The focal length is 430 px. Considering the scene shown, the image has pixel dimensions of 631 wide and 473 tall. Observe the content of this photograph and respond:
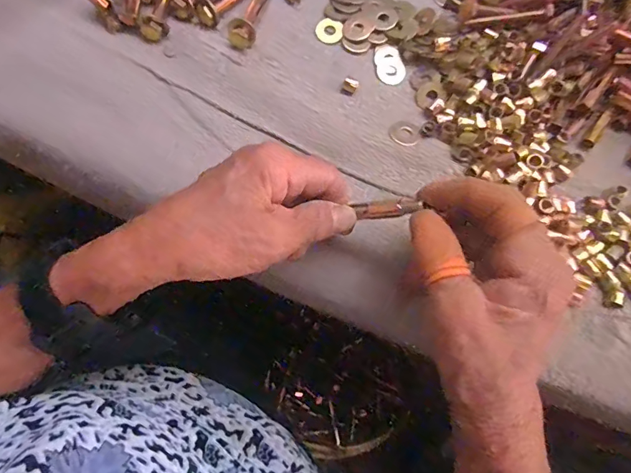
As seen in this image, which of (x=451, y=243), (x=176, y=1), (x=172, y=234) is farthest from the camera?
(x=176, y=1)

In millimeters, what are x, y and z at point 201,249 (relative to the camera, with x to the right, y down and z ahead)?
(-53, 5, 192)

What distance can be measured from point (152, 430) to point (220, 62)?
0.773 ft

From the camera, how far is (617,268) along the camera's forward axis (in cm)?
28.7

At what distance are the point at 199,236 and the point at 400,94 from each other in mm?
191

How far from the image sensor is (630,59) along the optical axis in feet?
1.027

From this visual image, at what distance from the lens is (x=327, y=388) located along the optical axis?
480mm

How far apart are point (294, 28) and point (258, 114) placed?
3.20 inches

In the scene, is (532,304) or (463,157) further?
(463,157)

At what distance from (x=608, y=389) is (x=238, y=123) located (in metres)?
0.278

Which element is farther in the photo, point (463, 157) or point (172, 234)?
point (463, 157)

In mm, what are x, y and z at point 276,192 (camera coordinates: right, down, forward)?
(-20, -22, 208)

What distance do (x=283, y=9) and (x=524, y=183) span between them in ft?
0.686

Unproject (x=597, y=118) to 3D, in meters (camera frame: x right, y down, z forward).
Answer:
(0.197, -0.085, 0.316)

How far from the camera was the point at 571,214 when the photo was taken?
29.0 cm

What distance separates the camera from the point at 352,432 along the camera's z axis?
0.483m

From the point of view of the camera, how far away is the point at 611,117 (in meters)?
0.315

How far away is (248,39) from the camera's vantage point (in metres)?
0.290

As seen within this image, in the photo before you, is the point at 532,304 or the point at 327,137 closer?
the point at 532,304

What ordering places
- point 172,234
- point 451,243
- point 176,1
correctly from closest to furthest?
point 172,234 < point 451,243 < point 176,1

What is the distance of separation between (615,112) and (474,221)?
0.615 feet

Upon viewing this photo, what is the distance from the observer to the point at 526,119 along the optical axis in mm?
297

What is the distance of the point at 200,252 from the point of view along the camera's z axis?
0.193 meters
